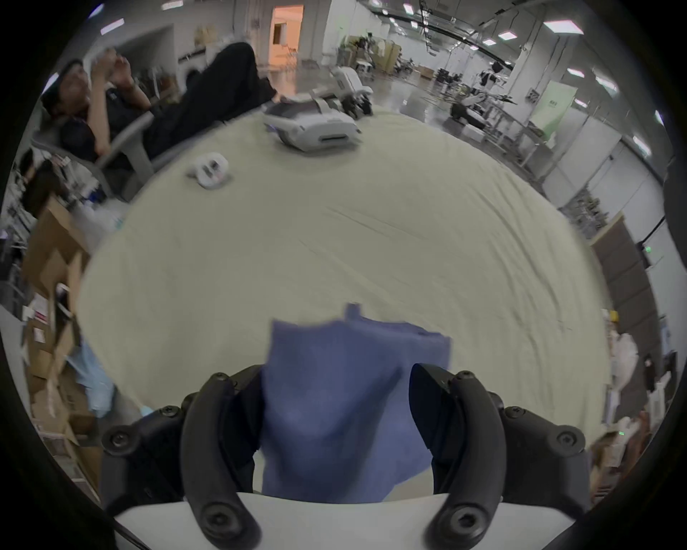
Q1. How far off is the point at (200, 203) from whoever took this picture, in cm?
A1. Looks like 30.9 centimeters.

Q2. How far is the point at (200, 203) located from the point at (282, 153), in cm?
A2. Looks like 22.1 centimeters.

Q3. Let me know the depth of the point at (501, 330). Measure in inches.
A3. The camera is 10.8 inches from the point at (501, 330).

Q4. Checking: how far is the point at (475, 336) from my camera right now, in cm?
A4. Depth: 26.4 centimeters.

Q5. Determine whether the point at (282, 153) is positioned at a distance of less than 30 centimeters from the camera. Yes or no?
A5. no

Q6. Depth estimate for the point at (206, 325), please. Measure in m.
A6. It's 0.217 meters away.

